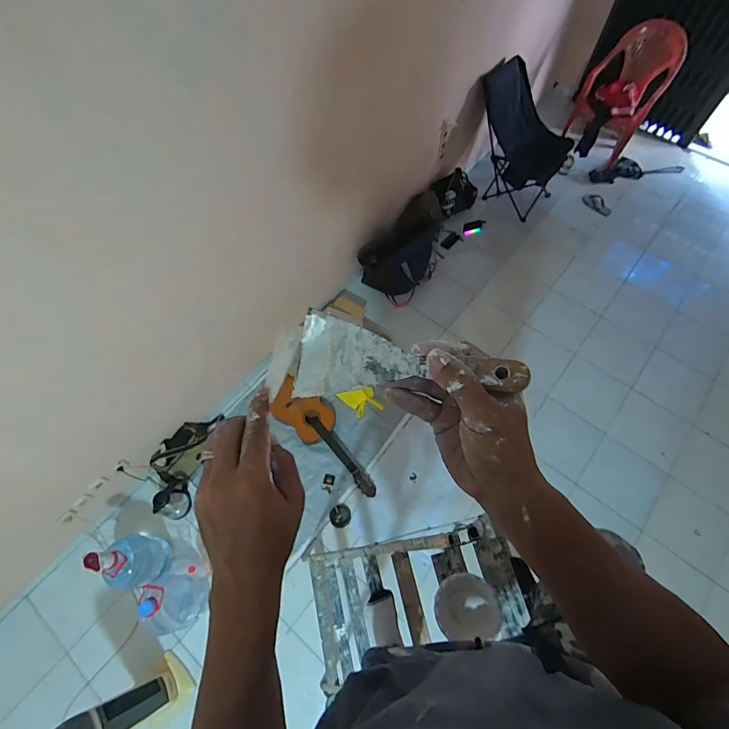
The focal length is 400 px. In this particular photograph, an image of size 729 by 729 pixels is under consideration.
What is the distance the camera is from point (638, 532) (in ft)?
7.30

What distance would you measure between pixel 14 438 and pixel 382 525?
6.103 ft

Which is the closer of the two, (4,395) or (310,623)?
(4,395)

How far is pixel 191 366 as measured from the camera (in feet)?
7.84

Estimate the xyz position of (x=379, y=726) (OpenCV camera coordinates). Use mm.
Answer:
(14, 337, 376)

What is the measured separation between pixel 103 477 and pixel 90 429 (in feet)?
0.92

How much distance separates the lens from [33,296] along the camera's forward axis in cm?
173.3

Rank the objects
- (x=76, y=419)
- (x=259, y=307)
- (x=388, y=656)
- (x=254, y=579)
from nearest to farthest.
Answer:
(x=254, y=579), (x=388, y=656), (x=76, y=419), (x=259, y=307)

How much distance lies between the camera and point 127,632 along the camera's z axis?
6.495ft

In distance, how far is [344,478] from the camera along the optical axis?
2.46 m

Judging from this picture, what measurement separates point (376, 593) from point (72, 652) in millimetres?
1773

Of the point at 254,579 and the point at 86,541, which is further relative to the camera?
the point at 86,541

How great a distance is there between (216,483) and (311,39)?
6.947 ft

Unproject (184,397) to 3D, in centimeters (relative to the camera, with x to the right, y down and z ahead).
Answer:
(-107.2, 19.9, 239.9)

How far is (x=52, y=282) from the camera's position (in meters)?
1.78

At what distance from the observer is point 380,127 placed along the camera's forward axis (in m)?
2.27

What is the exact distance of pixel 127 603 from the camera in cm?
196.2

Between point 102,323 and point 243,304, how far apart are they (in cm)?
75.5

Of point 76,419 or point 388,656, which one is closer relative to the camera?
point 388,656

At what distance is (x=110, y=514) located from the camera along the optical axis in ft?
7.49

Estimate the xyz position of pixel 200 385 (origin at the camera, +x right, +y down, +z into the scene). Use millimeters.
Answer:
(-994, 127, 2444)

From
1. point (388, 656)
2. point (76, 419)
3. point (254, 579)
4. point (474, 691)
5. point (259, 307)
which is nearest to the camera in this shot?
point (254, 579)

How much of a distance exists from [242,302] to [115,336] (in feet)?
2.33
